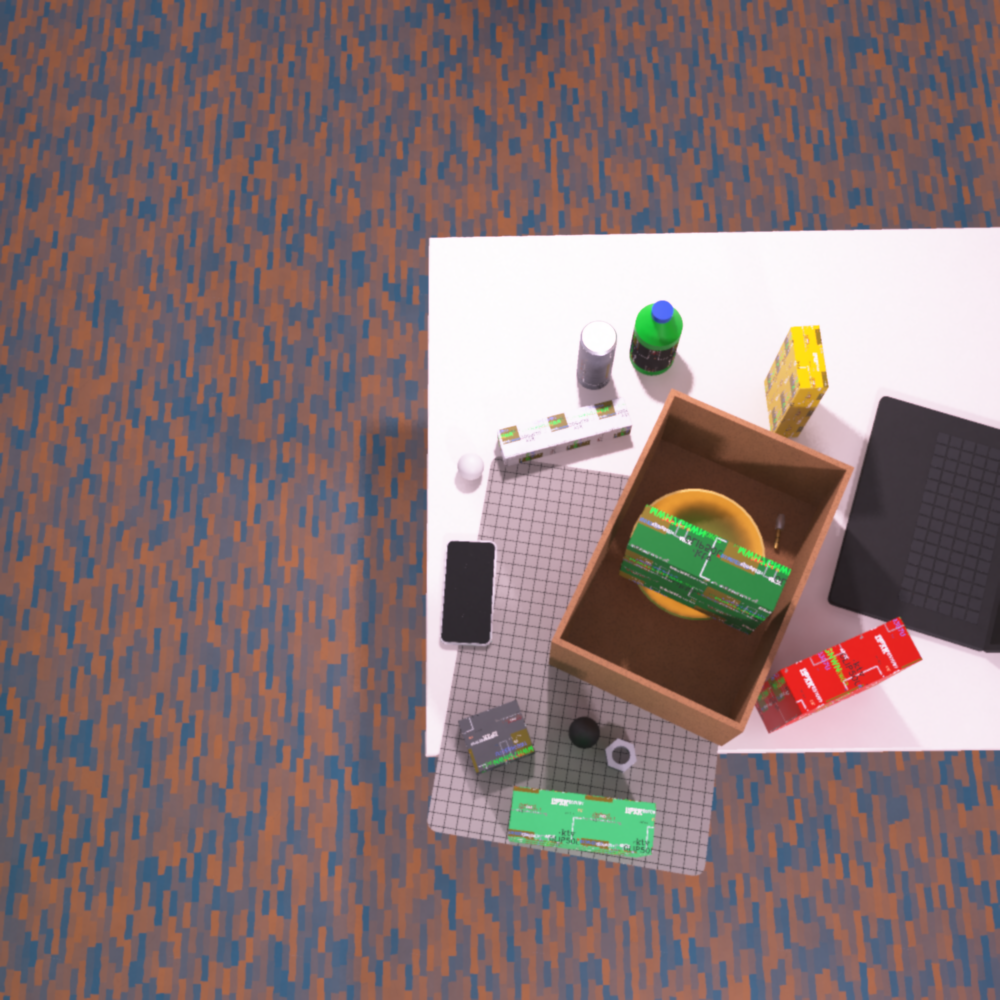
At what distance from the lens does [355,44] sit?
2.832 meters

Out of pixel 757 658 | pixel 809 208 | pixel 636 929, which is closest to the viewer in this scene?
pixel 757 658

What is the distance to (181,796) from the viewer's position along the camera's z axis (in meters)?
2.326

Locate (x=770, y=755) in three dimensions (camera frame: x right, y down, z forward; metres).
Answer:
(0.520, 0.491, 2.330)

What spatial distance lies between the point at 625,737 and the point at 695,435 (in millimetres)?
432

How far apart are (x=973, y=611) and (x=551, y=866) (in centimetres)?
97.3

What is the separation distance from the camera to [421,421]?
8.359ft

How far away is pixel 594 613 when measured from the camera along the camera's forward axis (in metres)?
1.703

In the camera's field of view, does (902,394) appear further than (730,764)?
No

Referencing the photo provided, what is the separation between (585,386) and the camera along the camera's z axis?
1.800m

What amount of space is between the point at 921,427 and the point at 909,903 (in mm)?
988

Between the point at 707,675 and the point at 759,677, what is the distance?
0.571 feet

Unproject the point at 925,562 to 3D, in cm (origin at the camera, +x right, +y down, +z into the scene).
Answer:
(60.0, 8.8, 170.9)

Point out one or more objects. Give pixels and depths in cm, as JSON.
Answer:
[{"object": "nut", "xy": [629, 750], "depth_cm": 162.9}, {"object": "box", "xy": [496, 737], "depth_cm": 163.0}]

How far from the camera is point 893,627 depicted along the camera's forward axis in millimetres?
1484

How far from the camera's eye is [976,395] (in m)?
1.796

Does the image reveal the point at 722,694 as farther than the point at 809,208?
No

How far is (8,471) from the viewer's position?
2530 millimetres
